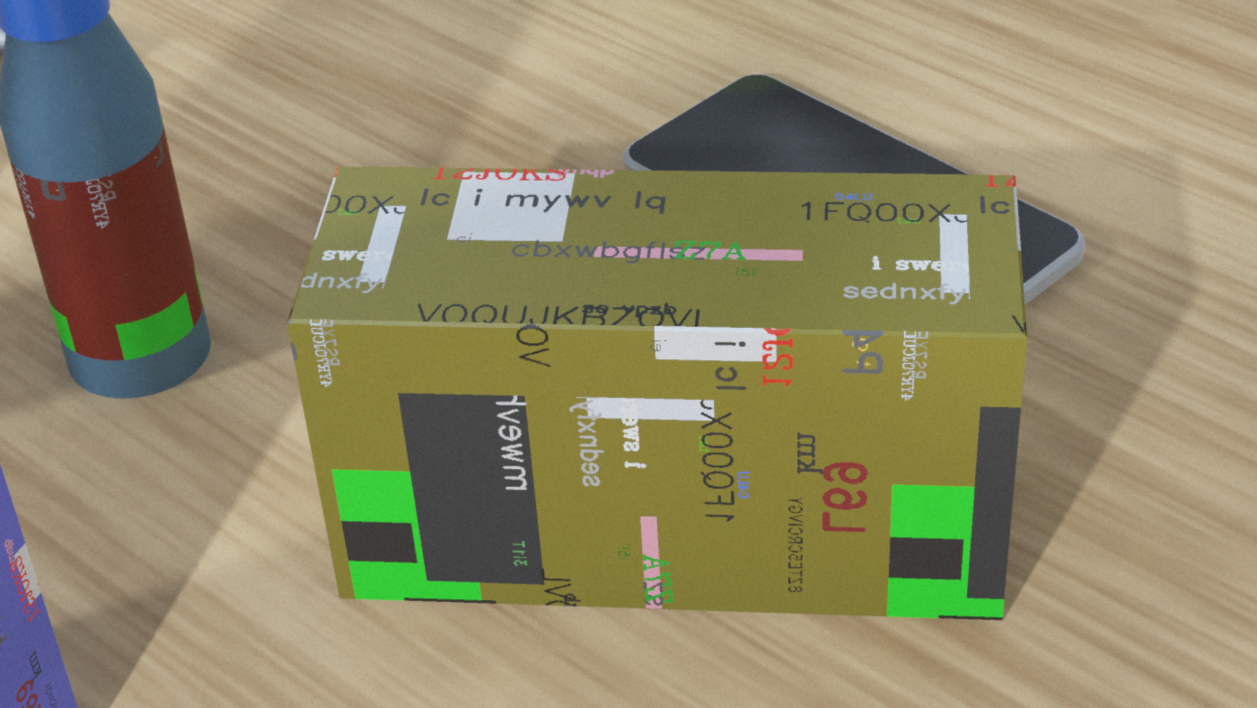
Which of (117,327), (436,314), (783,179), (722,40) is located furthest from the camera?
(722,40)

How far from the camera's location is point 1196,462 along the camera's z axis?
2.026 feet

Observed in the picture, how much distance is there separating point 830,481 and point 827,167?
0.637 ft

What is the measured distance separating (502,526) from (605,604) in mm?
38

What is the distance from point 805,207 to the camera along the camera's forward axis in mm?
555

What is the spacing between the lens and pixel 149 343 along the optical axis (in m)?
0.650

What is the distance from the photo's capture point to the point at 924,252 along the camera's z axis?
53.9 cm

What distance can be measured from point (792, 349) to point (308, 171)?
0.274 metres

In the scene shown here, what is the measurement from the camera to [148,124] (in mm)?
615

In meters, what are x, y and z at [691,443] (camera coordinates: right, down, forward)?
(0.016, 0.022, 0.544)

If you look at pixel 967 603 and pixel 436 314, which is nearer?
pixel 436 314

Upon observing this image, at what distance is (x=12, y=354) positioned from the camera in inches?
26.73

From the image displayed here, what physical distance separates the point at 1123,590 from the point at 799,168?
19.8 cm

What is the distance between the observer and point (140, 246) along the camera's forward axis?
2.065ft

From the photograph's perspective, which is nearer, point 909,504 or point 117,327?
point 909,504

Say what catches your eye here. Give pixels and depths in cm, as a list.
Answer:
- box (666, 388): 53.3 cm

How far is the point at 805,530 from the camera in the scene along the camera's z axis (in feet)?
1.838

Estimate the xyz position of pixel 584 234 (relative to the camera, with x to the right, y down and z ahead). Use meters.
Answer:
(-0.011, -0.030, 0.551)
